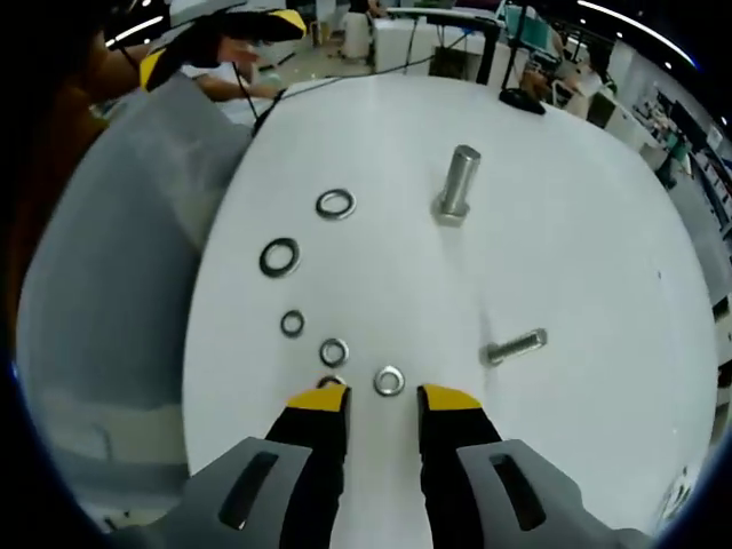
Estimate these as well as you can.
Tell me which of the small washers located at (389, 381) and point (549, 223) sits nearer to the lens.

the small washers located at (389, 381)

